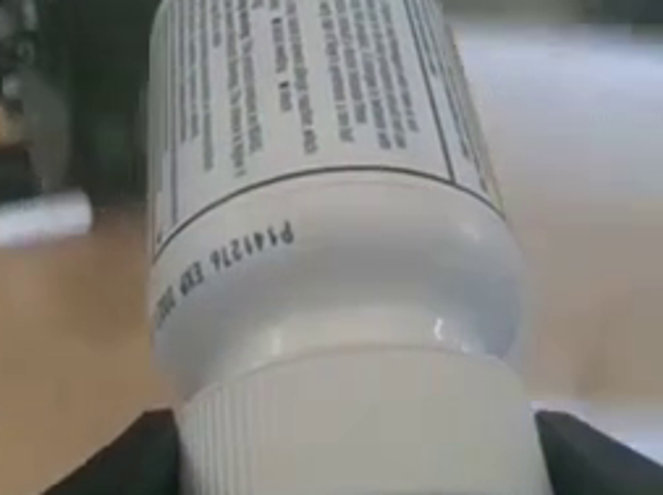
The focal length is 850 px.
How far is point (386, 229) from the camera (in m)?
0.091
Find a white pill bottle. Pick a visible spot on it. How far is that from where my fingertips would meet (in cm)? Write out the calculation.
Where the fingertips would meet: pixel (335, 475), depth ≈ 10.9 cm
White pill bottle: pixel (339, 286), depth ≈ 9.1 cm
Ahead = object depth - fingertip depth = 9.1 - 10.9 = -1.8 cm
Right of the fingertips ≈ -0.1 cm
Down from the fingertips ≈ -2.3 cm
Total distance = sqrt(ahead^2 + right^2 + down^2) = sqrt((-1.8)^2 + (-0.1)^2 + (-2.3)^2) = 2.9 cm
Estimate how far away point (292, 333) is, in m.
0.091
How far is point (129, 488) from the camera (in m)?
0.083
